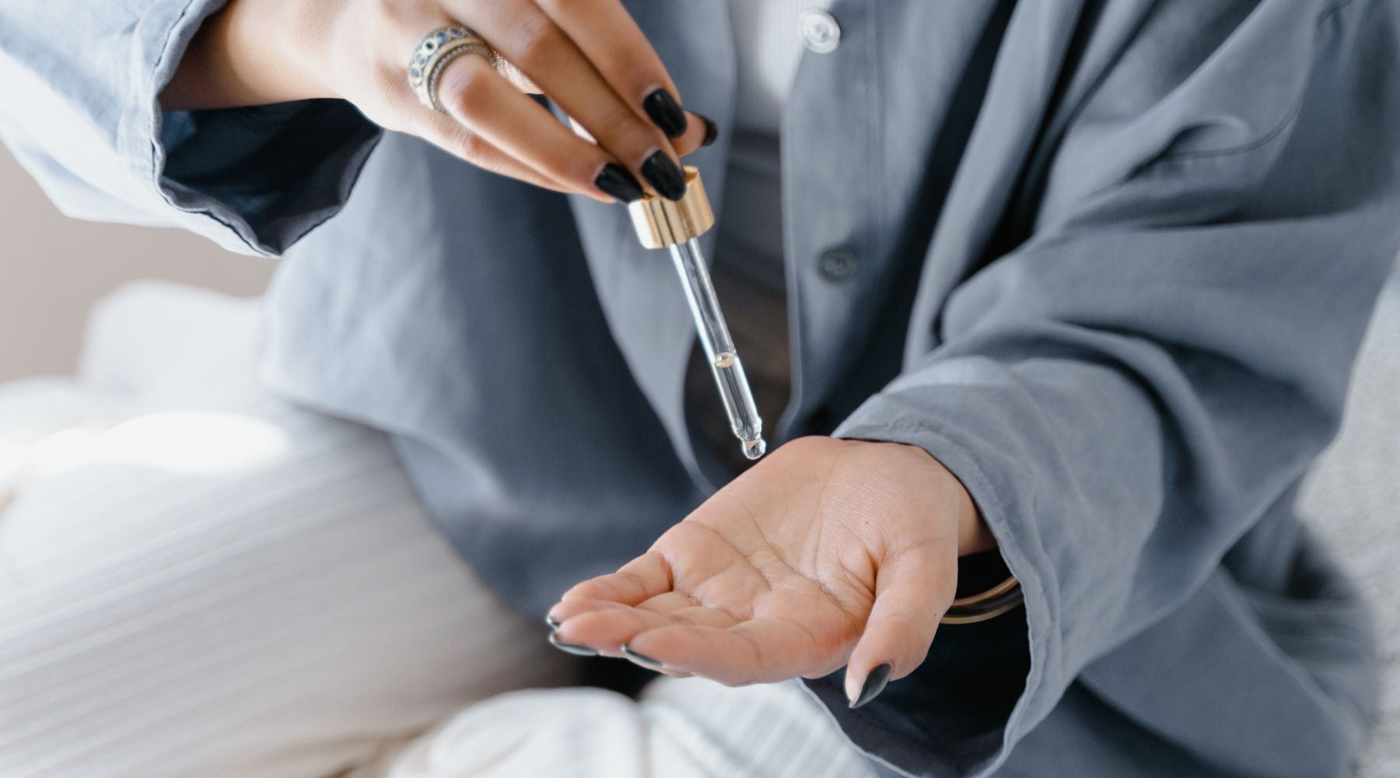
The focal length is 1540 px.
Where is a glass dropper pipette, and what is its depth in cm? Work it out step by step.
Location: (701, 298)
Endpoints: (663, 198), (757, 458)
Apparent span = √((757 - 663)² + (458 - 198)²) = 276 px
Actual span ≈ 7.8 cm
Distance from the camera = focal length · actual span / apparent span = 1540 · 7.8 / 276 = 43.5 cm
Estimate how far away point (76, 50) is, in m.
0.524
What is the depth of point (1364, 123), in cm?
51.0
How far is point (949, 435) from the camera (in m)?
0.429
